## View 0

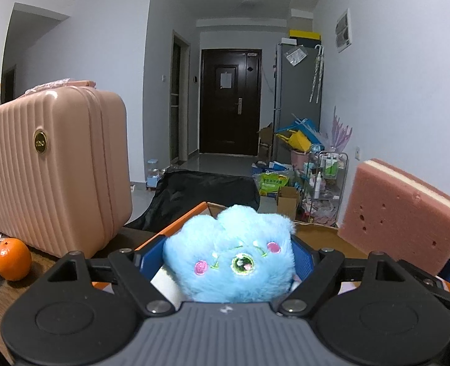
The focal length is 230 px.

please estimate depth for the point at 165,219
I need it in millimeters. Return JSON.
{"value_mm": 1044}
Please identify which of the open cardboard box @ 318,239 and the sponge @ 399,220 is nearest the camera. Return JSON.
{"value": "sponge"}
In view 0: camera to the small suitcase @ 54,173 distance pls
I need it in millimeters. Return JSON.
{"value_mm": 211}
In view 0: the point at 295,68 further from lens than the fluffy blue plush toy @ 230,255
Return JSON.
{"value": true}
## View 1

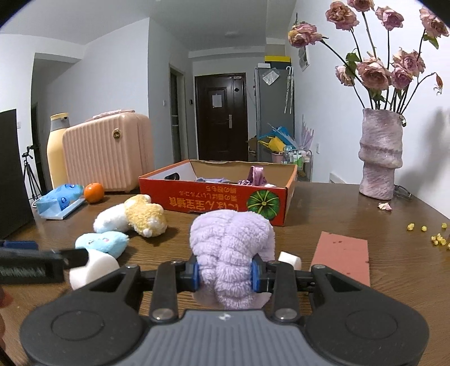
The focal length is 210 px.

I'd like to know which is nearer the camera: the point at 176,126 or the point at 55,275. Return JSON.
{"value": "point at 55,275"}
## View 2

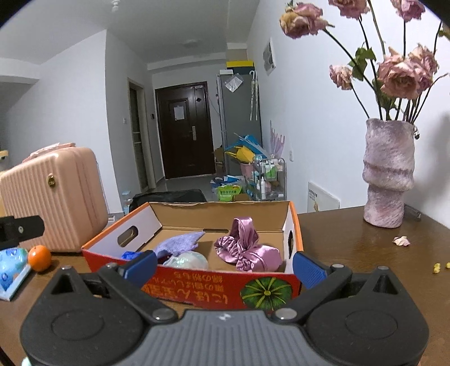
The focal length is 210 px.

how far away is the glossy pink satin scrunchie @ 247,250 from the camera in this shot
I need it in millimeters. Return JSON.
{"value_mm": 304}
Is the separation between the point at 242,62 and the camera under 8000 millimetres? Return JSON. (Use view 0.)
{"value": true}
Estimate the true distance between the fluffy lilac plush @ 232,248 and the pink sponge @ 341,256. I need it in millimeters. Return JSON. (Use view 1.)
{"value_mm": 173}
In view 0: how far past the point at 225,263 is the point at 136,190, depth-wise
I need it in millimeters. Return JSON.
{"value_mm": 2501}
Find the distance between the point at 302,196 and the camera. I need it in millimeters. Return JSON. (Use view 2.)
{"value_mm": 1561}
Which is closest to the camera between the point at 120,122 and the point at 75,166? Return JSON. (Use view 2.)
{"value": "point at 75,166"}
